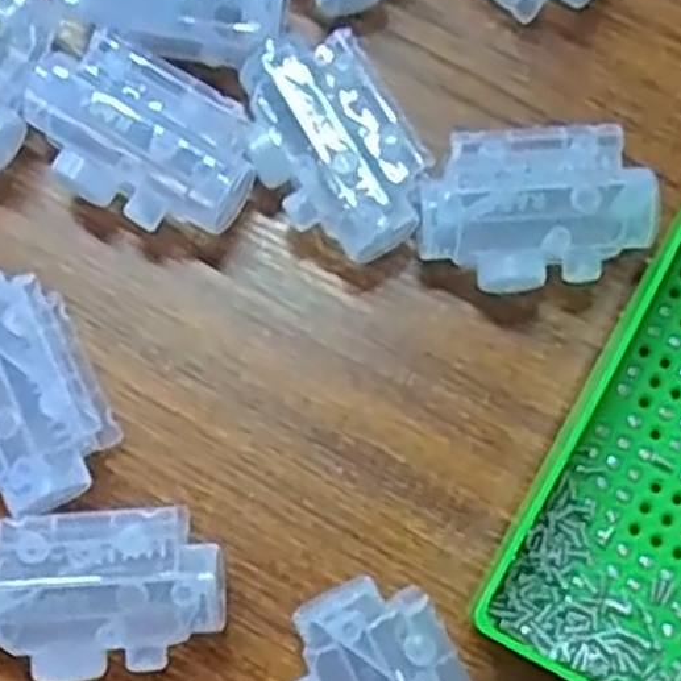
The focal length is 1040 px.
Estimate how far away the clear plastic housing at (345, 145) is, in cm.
31.5
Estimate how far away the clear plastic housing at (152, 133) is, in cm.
31.5
